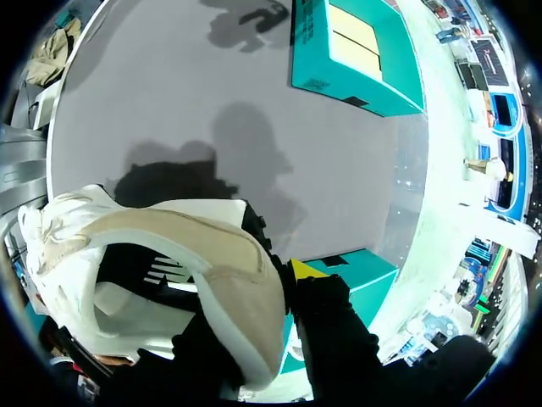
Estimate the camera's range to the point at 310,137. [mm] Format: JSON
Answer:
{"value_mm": 356}
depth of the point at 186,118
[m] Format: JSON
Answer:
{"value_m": 0.277}
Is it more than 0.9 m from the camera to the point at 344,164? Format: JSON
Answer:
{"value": false}
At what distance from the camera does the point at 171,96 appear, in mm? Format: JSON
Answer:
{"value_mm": 257}
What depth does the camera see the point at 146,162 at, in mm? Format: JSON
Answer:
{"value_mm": 269}
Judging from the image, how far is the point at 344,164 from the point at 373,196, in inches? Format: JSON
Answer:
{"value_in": 5.7}
